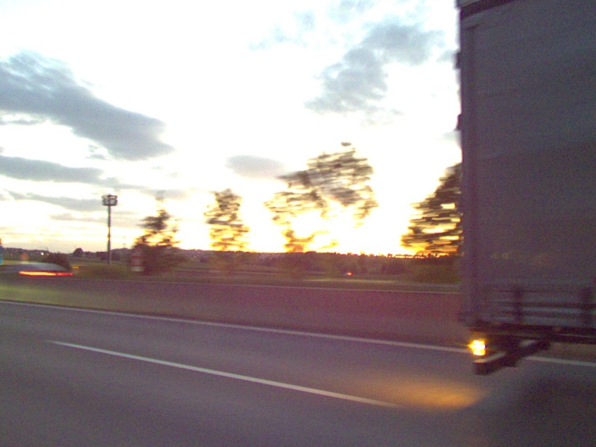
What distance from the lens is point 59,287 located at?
57.1 ft

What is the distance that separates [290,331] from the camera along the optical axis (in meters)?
11.1

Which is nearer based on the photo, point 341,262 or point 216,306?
point 216,306

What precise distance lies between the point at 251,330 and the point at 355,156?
25590 millimetres

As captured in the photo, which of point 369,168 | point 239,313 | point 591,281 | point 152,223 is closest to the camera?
point 591,281

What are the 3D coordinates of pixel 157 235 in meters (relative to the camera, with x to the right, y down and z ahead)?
(-12.90, 1.08, 49.61)

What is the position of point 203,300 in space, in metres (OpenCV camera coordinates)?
(-2.31, 1.82, 13.26)

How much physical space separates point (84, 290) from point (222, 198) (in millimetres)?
27344

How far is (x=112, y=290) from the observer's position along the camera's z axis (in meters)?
15.6

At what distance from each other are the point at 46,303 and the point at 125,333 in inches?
317

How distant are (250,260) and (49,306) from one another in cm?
2852

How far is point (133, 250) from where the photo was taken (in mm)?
51555

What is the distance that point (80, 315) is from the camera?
48.0ft

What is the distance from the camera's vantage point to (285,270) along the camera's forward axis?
4008 cm

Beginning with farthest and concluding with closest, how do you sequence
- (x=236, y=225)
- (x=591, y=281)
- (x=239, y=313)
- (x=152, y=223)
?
(x=152, y=223)
(x=236, y=225)
(x=239, y=313)
(x=591, y=281)

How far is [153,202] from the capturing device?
164 feet

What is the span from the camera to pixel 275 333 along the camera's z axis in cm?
1097

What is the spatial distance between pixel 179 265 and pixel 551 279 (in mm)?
46968

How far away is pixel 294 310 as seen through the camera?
38.0 ft

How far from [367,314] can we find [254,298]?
2891mm

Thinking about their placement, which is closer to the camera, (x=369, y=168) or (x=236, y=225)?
(x=369, y=168)

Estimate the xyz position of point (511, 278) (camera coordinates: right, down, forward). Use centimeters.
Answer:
(197, 50, 531)

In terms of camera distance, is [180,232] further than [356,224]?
Yes
